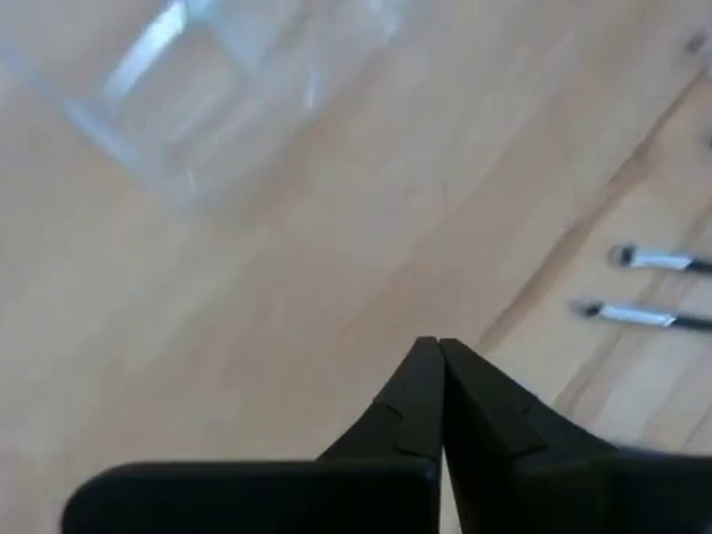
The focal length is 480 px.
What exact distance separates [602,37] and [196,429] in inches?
9.80

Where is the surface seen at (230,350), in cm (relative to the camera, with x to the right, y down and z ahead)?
(-4.9, 3.3, 19.1)

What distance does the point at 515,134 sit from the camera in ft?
0.69

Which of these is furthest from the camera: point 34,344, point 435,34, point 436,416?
point 435,34

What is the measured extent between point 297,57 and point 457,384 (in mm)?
159

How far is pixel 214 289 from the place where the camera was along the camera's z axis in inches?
7.45

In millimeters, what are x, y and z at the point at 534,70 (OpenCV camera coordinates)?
(81, -89, 211)

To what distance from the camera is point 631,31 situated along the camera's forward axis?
222 mm

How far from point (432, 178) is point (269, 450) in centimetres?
13.0

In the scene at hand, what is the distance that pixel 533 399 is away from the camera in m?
0.07

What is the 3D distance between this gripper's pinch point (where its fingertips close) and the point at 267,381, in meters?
0.10

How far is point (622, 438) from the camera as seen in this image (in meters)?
0.22

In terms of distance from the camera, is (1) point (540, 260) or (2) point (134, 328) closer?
(2) point (134, 328)

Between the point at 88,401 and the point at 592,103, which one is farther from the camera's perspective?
the point at 592,103

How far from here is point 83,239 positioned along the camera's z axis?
181 mm

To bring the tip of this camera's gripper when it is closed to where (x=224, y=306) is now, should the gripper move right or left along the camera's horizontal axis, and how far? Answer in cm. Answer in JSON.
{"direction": "left", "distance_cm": 6.8}

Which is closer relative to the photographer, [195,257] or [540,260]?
[195,257]

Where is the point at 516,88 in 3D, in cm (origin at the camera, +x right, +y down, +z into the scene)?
(7.2, -8.0, 20.9)

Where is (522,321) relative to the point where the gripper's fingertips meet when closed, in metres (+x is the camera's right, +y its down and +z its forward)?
(0.058, 0.004, 0.103)

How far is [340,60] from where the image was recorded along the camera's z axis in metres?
0.20

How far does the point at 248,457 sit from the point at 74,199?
117 mm

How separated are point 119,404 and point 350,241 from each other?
0.11 m

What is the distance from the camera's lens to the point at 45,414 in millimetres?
180

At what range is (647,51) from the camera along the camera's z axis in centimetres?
22.4

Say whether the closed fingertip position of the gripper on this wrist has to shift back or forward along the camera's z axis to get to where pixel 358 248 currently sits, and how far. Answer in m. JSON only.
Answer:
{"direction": "forward", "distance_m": 0.090}

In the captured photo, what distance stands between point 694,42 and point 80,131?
0.929 ft

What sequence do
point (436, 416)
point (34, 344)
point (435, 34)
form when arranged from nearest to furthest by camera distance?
point (436, 416) → point (34, 344) → point (435, 34)
